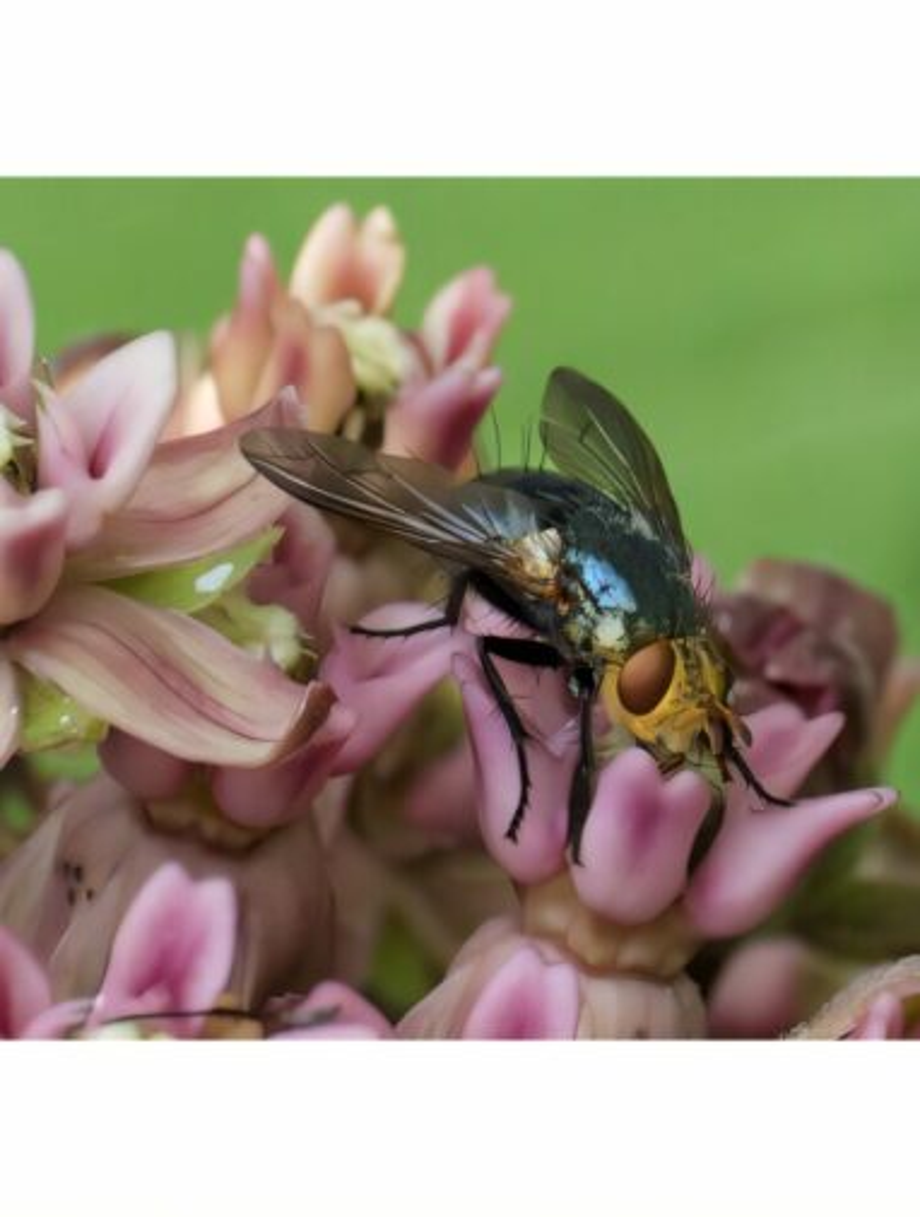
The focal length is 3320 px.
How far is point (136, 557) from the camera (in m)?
0.07
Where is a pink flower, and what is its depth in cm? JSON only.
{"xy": [622, 798], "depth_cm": 7.3}
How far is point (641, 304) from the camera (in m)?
0.08
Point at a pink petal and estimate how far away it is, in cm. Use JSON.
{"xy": [191, 502], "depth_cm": 7.4}
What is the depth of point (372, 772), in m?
0.07
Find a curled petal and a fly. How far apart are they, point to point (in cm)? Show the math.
Curled petal: pixel (167, 678), depth ≈ 7.3 cm
Fly: pixel (555, 577), depth ≈ 7.3 cm
Gap across the image ≈ 0.9 cm
Depth gap = 7.3 − 7.3 = 0.0 cm
Total distance = √(gap across the image² + depth gap²) = √(0.9² + 0.0²) = 0.9 cm
